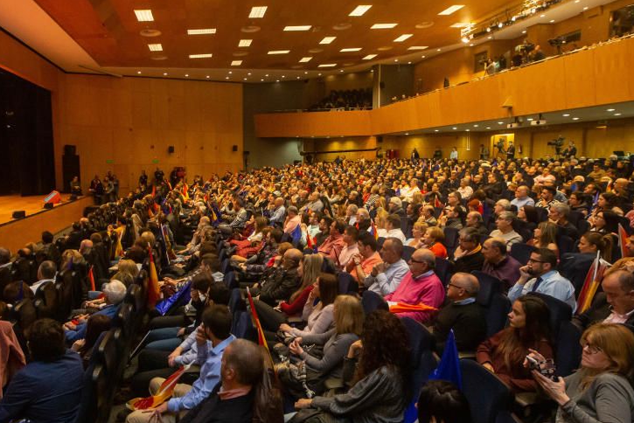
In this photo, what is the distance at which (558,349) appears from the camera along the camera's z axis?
2.58m

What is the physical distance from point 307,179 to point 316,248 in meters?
8.87

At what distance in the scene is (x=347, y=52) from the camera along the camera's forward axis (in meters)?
19.2

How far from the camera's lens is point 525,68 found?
14.1 m

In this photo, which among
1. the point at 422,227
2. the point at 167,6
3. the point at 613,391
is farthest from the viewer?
the point at 167,6

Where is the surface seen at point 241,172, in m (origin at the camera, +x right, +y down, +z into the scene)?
(-3.49, -1.80, 21.86)

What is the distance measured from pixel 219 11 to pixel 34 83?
24.1 feet

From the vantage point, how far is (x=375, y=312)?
2.36 metres

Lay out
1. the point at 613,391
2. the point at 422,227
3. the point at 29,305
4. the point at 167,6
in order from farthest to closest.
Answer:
the point at 167,6, the point at 422,227, the point at 29,305, the point at 613,391

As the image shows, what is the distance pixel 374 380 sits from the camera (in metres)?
2.28

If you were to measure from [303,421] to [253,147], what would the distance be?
25.5 metres

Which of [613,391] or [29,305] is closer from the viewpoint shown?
[613,391]

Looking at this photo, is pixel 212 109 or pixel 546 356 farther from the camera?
pixel 212 109

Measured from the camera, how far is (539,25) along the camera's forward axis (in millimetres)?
17766

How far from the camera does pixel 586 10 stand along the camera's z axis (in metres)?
16.3

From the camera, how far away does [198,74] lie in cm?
2215

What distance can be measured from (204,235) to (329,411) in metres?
4.63

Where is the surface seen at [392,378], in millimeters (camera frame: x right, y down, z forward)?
(348, 786, 2298)

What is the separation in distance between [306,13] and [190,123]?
1285 centimetres

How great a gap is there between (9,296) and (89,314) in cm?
69

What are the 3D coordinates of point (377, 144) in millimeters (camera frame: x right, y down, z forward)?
(3252, -3671, 26562)

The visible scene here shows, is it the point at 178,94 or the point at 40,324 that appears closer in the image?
the point at 40,324

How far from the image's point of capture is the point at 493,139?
68.8 ft
